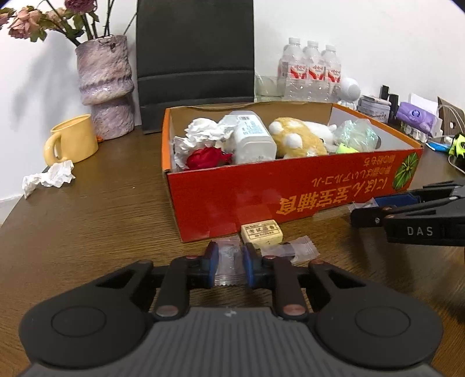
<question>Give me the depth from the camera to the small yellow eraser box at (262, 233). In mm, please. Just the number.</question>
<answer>178</answer>
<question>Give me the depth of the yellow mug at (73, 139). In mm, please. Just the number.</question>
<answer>320</answer>
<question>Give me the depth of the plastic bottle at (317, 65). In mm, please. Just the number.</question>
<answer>496</answer>
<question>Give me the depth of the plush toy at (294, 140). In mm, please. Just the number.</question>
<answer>253</answer>
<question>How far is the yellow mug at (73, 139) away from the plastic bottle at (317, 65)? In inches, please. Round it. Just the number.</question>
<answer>24</answer>
